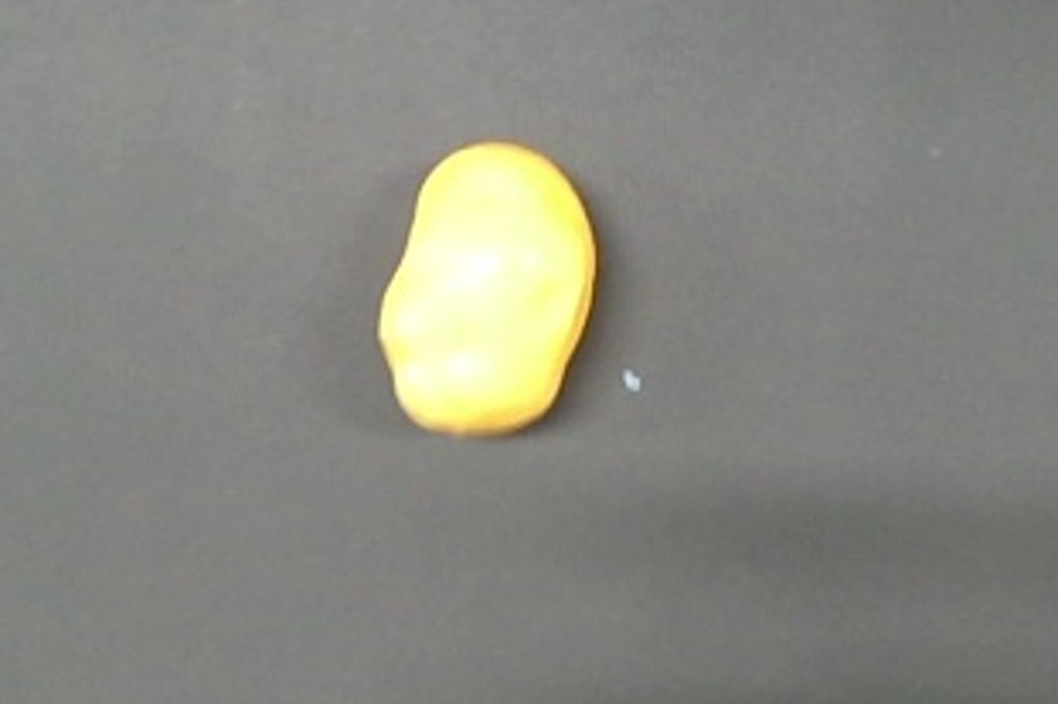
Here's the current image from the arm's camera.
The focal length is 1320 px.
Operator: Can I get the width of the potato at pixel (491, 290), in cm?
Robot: 6.2 centimetres.
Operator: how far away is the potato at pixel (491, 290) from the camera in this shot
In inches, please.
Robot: 15.9 inches.
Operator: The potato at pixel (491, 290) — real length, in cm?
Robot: 9.3 centimetres.
